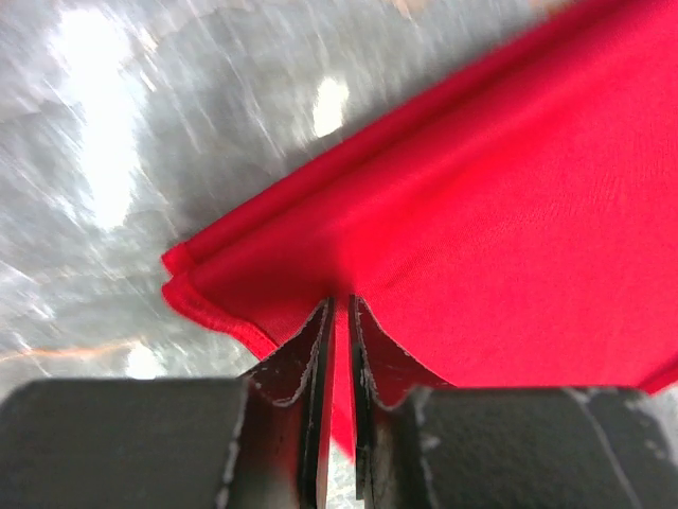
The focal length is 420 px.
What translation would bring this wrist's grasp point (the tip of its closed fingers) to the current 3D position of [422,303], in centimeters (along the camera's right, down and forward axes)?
(3.4, 0.2, 2.7)

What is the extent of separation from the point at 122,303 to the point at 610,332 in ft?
0.777

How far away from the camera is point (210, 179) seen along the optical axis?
0.118 meters

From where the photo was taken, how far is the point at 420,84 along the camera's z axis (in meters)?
0.122

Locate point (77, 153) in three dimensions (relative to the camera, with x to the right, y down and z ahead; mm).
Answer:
(-68, -26, 105)

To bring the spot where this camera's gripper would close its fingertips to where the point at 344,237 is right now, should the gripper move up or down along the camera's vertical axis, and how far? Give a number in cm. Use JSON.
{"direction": "up", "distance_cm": 2.5}

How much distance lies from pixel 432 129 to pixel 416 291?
67 mm

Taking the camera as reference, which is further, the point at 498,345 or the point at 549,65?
the point at 498,345

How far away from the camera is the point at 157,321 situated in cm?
13.4

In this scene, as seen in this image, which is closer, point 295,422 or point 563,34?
point 295,422

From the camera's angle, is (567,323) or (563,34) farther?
(567,323)

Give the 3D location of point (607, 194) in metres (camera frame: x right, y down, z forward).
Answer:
(0.110, -0.026, 0.172)

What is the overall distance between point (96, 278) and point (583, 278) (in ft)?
0.660

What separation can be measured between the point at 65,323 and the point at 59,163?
5.1cm

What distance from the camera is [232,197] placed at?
0.400ft

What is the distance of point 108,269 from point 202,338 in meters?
0.038

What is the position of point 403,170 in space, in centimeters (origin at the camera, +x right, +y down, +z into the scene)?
(1.9, -2.8, 13.3)

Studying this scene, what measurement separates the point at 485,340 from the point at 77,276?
17.2 cm

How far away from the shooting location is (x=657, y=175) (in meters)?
0.173

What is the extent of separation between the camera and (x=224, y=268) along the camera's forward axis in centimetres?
13.0

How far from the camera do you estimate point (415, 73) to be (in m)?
0.120

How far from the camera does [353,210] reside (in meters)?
0.135

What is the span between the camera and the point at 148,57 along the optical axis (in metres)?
0.099

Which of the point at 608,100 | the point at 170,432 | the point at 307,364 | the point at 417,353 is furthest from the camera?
the point at 417,353

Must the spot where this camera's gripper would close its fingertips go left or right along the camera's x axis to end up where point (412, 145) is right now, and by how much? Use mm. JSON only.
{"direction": "right", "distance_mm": 23}

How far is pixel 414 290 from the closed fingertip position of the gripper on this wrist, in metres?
0.037

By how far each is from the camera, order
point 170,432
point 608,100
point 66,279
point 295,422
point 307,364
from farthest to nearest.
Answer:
point 608,100
point 66,279
point 307,364
point 295,422
point 170,432
